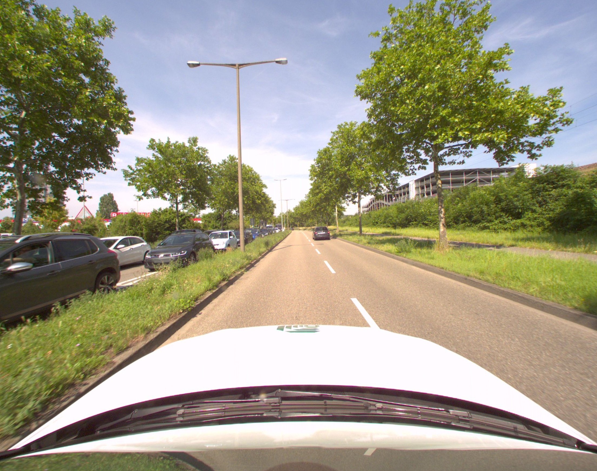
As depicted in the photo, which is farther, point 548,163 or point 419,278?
point 548,163

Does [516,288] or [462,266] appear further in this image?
[462,266]

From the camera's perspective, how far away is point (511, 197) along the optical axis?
21129 millimetres

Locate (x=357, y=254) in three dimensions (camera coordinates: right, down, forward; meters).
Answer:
(2.85, 0.92, 12.78)

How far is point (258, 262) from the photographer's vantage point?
37.4ft

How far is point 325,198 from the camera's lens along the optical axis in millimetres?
42812

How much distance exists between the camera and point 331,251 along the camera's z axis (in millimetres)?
14795

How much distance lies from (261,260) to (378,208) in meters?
59.8

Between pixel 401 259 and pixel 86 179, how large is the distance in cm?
1686

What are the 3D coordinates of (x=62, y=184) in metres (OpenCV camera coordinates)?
(-11.97, -2.55, 12.96)

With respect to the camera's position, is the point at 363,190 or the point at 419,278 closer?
the point at 419,278

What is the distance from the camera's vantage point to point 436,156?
1155cm

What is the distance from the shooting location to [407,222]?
127ft

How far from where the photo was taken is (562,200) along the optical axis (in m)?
17.6

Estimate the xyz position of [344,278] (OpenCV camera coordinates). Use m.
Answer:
(1.28, 1.19, 7.42)

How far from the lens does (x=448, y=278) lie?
281 inches

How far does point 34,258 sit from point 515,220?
1019 inches

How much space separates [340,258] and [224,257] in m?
4.94

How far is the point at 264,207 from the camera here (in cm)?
5788

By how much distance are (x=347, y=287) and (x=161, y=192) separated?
20.9m

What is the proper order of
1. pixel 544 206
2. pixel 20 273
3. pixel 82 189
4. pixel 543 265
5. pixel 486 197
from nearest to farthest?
1. pixel 20 273
2. pixel 543 265
3. pixel 82 189
4. pixel 544 206
5. pixel 486 197

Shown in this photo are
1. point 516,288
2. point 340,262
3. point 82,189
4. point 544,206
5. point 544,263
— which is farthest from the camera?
point 544,206

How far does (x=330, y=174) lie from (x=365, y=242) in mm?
9312
